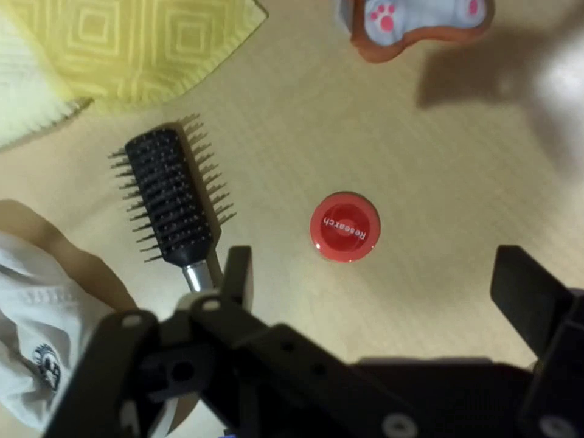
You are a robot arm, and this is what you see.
What depth would a depth sensor at the camera report for the hair brush?

It's 35.5 centimeters away.

What depth would a depth sensor at the camera report for the red disc?

It's 35.7 centimeters away.

Quick check: width of the red disc?

About 5.6 centimeters, judging by the image.

